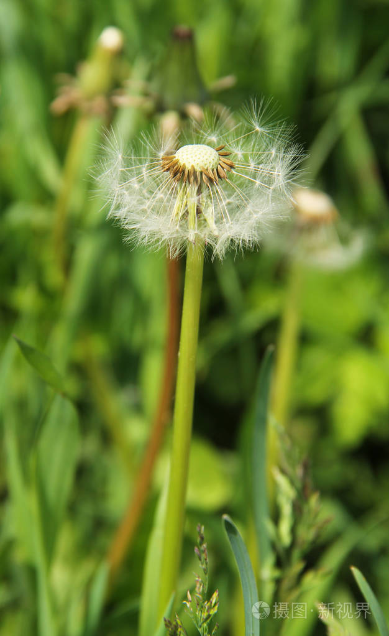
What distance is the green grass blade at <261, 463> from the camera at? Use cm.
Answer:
22.9 cm
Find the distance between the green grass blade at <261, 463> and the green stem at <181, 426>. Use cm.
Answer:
4.1 cm
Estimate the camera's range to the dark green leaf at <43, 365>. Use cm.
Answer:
21.6 cm
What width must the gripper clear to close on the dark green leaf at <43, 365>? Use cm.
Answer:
0.4 cm
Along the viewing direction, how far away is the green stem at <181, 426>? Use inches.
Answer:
7.7 in
